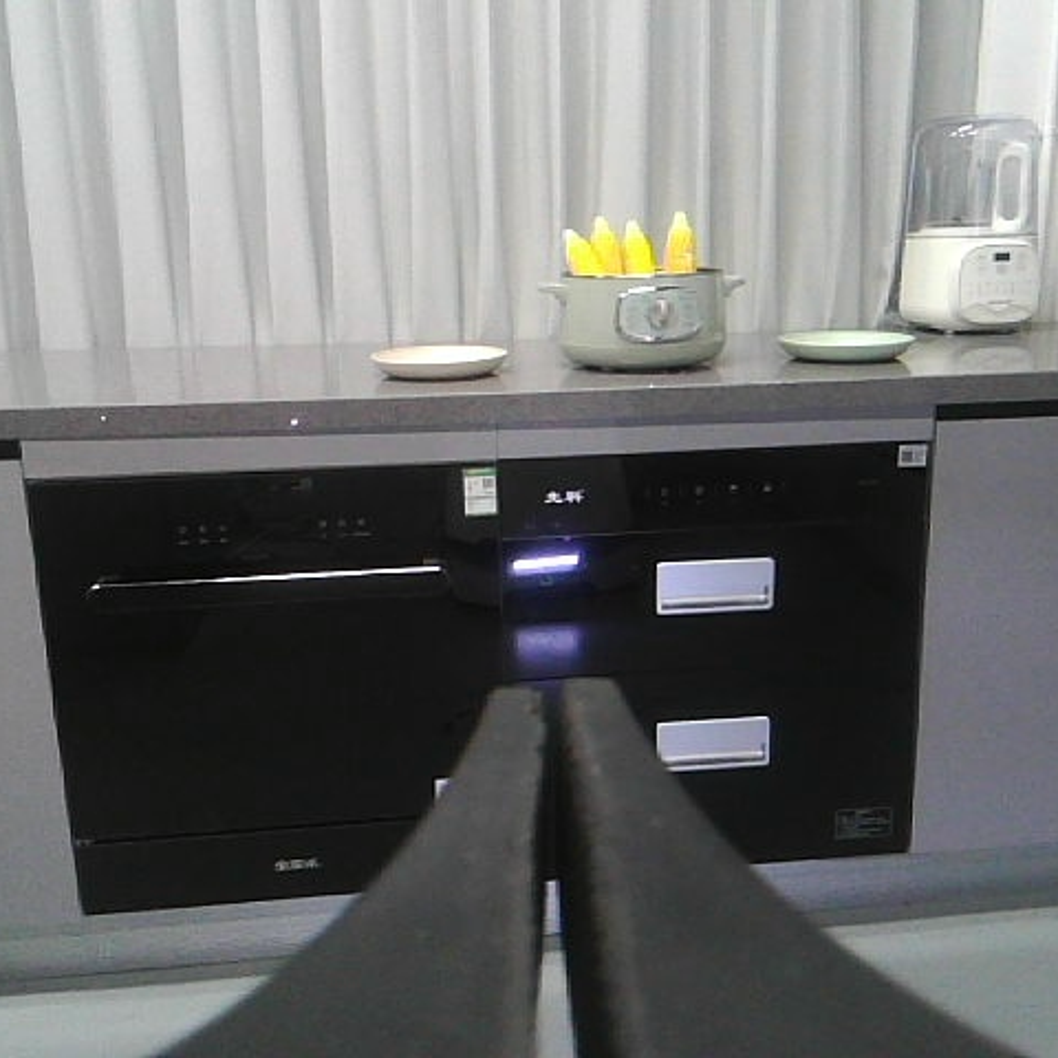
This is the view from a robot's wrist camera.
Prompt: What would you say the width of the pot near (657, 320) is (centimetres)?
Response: approximately 12.3 centimetres

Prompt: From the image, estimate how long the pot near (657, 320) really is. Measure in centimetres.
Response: approximately 22.6 centimetres

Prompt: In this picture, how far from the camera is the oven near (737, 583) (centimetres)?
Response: approximately 147.2 centimetres

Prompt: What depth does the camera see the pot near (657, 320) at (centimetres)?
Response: approximately 145.4 centimetres

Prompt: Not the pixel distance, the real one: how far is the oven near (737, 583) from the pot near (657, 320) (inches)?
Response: approximately 14.5 inches

